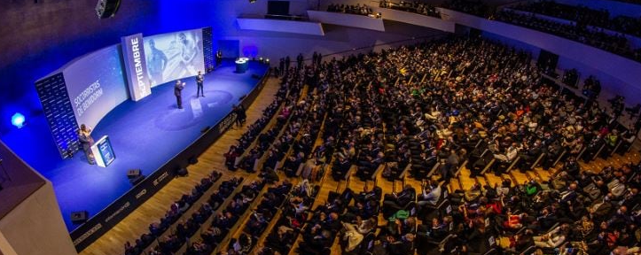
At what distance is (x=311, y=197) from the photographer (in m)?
9.19

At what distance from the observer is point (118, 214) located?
9.24 m

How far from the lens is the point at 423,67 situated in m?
18.6

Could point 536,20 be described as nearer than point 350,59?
Yes

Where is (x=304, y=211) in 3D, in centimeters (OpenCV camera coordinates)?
(-34, 179, 854)

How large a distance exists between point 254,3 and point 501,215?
19.7 metres

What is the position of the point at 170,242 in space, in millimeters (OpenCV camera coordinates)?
(-2838, 2179, 7658)

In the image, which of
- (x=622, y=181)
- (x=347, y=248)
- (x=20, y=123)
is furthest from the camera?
(x=20, y=123)

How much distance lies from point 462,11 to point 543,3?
4011 mm

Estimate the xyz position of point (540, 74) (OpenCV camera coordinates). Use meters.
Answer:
(9.44, -2.26, 16.98)

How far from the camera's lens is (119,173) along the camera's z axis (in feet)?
36.0

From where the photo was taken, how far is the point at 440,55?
20290 mm

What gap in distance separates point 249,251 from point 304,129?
5.93 meters

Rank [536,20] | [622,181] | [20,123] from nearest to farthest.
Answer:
[622,181] < [20,123] < [536,20]

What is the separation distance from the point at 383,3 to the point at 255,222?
18.6 meters

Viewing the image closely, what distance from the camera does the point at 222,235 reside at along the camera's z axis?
8.05 metres

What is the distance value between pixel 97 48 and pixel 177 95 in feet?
10.3

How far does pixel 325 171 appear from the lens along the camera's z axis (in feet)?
35.9

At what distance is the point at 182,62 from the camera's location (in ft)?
63.1

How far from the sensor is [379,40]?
2521cm

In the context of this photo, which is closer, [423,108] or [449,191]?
[449,191]

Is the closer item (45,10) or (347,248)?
(347,248)

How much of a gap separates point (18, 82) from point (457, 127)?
12.8m
